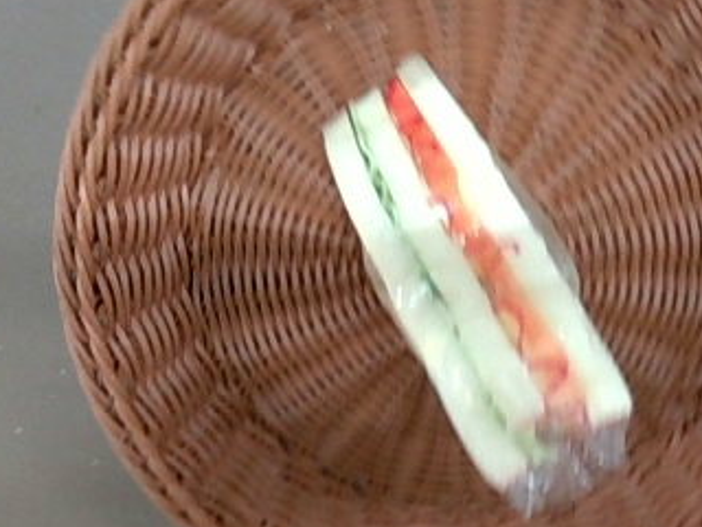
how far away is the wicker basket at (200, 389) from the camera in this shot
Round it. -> Approx. 35 cm
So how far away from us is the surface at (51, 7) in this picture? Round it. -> Approx. 35 cm
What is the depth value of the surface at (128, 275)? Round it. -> Approx. 32 cm
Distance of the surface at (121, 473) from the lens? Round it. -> Approx. 38 cm
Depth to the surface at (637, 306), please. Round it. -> Approx. 34 cm
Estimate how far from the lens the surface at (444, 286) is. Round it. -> Approx. 26 cm
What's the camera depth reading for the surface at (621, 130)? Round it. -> Approx. 32 cm
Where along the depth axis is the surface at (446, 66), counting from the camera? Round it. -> Approx. 33 cm
